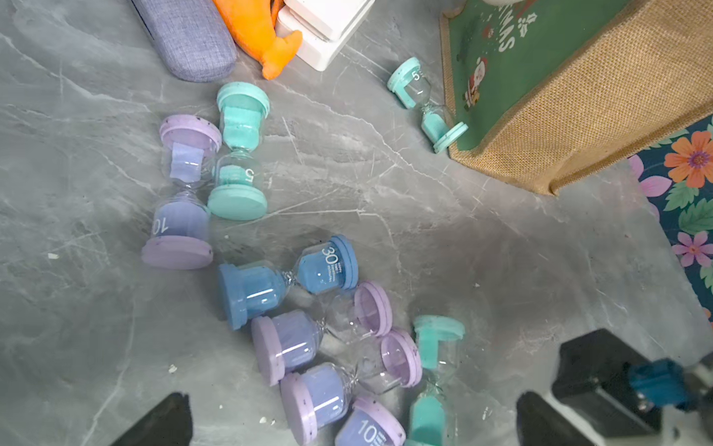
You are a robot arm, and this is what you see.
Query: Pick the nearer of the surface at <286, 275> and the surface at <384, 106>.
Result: surface at <286, 275>
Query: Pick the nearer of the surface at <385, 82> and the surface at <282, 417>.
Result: surface at <282, 417>
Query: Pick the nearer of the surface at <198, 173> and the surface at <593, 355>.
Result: surface at <593, 355>
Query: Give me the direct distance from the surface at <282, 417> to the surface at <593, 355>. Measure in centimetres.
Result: 20.0
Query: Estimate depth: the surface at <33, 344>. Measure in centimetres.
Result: 20.1
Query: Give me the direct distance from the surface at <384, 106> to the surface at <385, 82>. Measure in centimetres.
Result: 3.7
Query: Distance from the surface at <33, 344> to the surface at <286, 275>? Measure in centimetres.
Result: 15.3
